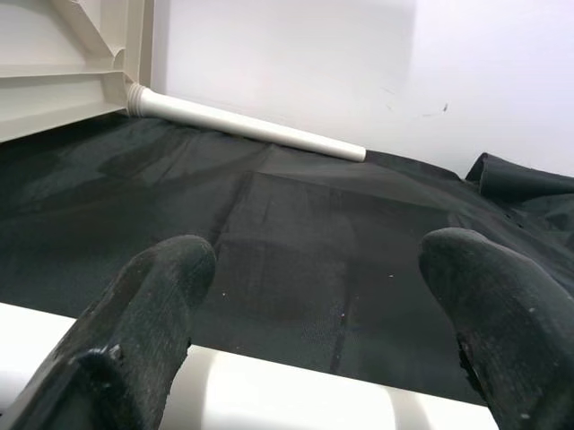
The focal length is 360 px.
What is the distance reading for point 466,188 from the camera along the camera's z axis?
1.805 feet

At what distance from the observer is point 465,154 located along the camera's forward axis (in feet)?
2.150

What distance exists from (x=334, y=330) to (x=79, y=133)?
37.3 cm

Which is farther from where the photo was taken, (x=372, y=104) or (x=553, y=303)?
(x=372, y=104)

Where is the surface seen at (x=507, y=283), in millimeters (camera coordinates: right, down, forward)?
(42, 14, 68)

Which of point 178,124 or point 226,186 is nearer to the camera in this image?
point 226,186

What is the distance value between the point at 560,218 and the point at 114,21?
24.95 inches

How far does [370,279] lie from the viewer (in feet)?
0.735

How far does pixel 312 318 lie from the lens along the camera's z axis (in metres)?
0.180

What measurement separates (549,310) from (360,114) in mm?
616

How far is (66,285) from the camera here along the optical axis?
0.539 ft

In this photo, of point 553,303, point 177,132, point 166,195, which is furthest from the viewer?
point 177,132

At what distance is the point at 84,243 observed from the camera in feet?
0.655

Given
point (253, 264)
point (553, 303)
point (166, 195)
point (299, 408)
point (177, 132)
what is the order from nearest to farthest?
point (553, 303)
point (299, 408)
point (253, 264)
point (166, 195)
point (177, 132)

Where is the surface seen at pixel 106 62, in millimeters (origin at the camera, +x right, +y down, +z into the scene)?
(-230, -187, 461)

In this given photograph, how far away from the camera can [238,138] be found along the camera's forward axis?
56.1 cm

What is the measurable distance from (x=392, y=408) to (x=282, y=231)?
0.527ft

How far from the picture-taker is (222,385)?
0.111m

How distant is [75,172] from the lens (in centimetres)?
30.0

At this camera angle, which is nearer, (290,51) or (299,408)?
(299,408)

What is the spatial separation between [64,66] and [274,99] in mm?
339

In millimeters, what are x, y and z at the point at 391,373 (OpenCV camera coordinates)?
(43, 67, 145)

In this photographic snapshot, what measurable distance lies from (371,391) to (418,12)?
643mm
